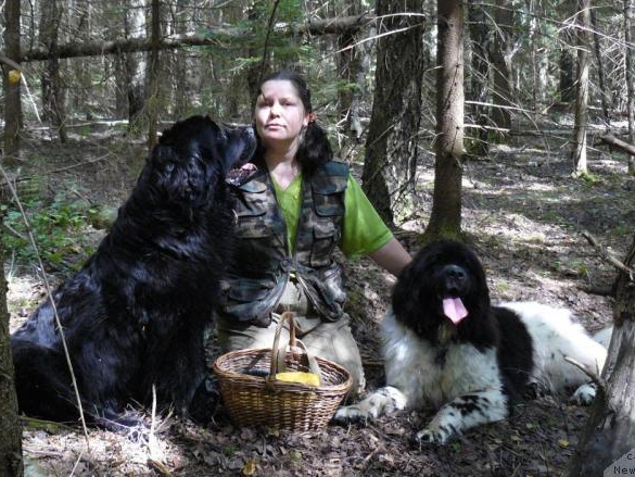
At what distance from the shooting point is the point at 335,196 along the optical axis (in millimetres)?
4145

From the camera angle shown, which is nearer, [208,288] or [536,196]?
[208,288]

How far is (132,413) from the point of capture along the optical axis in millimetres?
3622

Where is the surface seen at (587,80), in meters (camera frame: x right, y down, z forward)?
(5.00, -2.91, 11.84)

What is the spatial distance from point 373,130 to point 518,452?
402 centimetres

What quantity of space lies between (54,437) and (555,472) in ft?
8.50

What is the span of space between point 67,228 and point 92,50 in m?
4.78

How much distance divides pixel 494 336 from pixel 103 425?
241cm

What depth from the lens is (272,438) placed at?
134 inches

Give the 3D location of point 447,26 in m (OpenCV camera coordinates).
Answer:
(1.14, -1.85, 5.59)

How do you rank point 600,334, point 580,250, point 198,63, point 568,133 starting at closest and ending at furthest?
point 600,334, point 580,250, point 198,63, point 568,133

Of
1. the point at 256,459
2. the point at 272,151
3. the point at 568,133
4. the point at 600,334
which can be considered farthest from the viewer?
the point at 568,133

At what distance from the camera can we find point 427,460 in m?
3.45

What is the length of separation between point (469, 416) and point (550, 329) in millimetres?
1252

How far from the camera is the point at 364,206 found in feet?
14.1

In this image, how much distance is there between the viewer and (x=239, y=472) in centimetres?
315

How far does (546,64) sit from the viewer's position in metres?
22.9

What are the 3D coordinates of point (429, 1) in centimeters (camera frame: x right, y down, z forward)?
(205, -435, 1175)

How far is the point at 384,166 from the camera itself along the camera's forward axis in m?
6.69

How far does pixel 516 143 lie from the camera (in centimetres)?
1671

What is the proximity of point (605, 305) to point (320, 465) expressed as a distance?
4.12 metres

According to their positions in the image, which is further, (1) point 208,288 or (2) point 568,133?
(2) point 568,133

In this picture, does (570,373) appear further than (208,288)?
Yes
